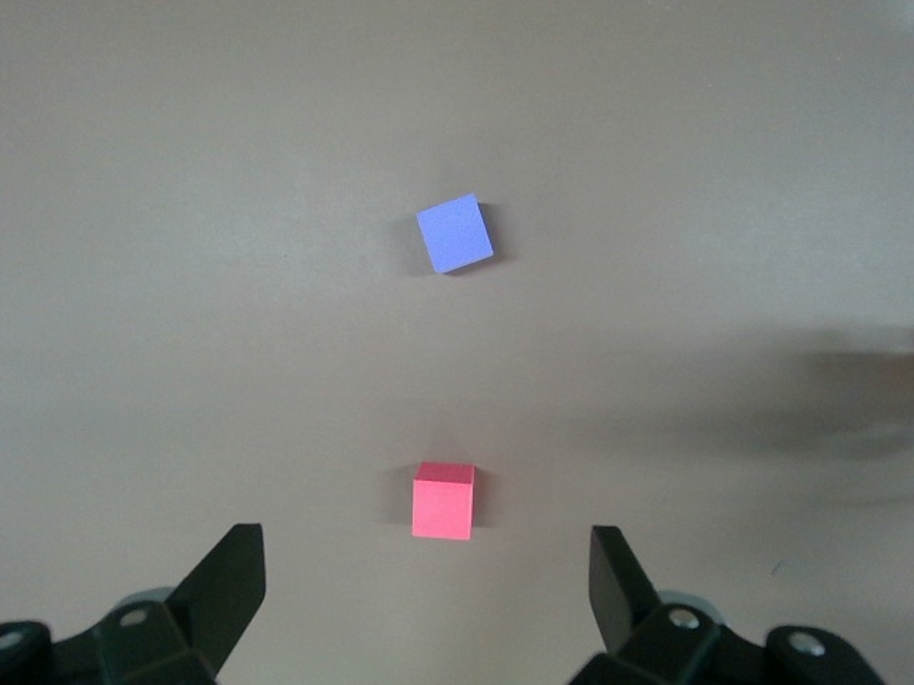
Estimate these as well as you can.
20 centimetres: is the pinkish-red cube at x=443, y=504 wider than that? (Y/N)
N

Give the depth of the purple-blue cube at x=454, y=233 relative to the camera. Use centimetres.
about 53.9 centimetres

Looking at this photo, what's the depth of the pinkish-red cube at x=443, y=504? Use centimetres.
about 57.5 centimetres

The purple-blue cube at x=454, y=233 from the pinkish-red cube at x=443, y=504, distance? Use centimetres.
about 27.7 centimetres

